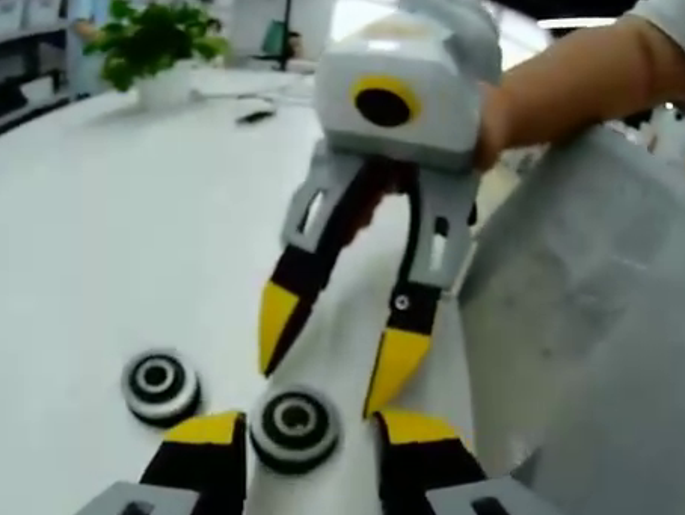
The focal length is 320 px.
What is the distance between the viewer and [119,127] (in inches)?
20.54

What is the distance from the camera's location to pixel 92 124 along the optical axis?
1.792ft

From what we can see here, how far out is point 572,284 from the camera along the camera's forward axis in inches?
7.15

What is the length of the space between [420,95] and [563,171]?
0.619ft

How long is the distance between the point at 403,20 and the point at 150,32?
69.2 centimetres

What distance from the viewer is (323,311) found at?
21.8cm

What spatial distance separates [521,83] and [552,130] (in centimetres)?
4.5

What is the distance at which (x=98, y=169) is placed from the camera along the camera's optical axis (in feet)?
1.144

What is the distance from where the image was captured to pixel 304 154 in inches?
18.34

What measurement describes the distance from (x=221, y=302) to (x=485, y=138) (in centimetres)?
19.8

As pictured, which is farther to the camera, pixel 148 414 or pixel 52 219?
pixel 52 219

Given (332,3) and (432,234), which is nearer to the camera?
(432,234)

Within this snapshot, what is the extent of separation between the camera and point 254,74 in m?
1.312

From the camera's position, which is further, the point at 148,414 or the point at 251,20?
the point at 251,20

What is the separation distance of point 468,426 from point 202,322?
17.8cm

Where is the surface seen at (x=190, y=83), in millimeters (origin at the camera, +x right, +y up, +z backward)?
(-375, 452, -671)

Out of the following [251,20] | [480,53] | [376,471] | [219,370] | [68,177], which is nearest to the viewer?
[480,53]

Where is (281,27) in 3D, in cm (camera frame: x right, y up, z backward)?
(-33.7, 144.5, -161.8)

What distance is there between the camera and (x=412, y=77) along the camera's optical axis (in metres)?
0.103

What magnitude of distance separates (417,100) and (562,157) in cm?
19.6

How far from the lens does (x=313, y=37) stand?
13.760 ft

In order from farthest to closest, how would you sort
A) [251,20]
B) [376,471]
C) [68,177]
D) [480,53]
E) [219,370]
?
[251,20] → [68,177] → [219,370] → [376,471] → [480,53]

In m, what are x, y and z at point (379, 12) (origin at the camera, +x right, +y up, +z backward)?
(0.693, 3.768, -3.906)
